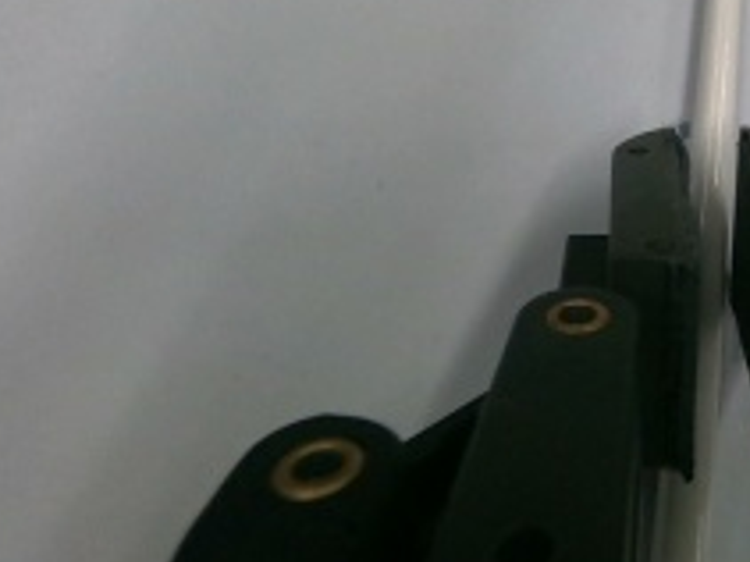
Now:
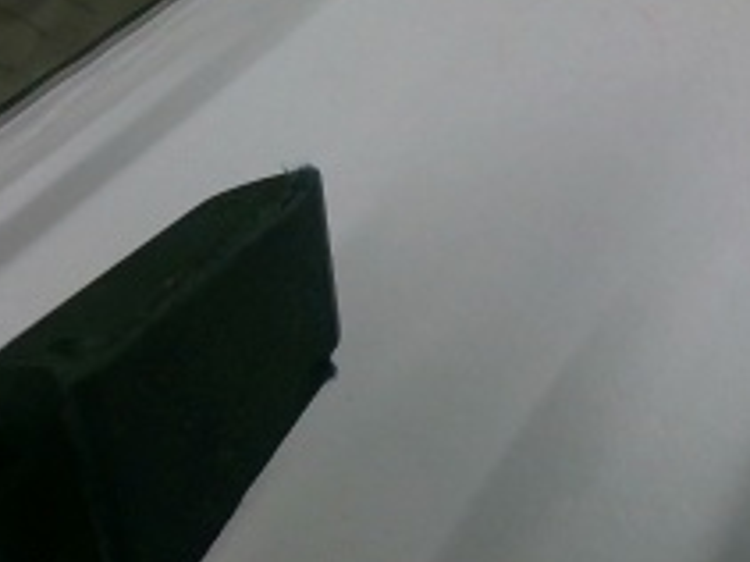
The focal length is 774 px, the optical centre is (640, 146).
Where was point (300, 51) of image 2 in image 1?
out of view
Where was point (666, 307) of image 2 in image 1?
[720, 30]
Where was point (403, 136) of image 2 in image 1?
out of view
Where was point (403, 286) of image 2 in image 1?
[411, 47]
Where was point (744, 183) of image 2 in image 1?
out of view
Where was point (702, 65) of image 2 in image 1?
out of view
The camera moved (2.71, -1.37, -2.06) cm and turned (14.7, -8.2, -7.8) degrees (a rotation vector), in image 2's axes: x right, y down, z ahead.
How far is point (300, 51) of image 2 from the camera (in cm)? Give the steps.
Match in image 1: out of view, so can't triangulate
Depth by eye ≈ 18.1 cm
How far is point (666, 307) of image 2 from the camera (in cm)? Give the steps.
Match in image 1: (720, 30)
Lens distortion: small
With the camera's turn undone = (720, 30) rotated by (-14.7, 8.2, 7.8) degrees = (836, 249)
Shift in x = 836 - 666 = 170 px
Pixels from centre = 836 - 640 = 196 px
Depth = (focal length × move right - pixels from centre × move ahead) / shift = (774 × 2.71 - 196 × (-2.06)) / 170 = (2097.54 - (-403.76)) / 170 = 2501.3 / 170 = 14.7 cm
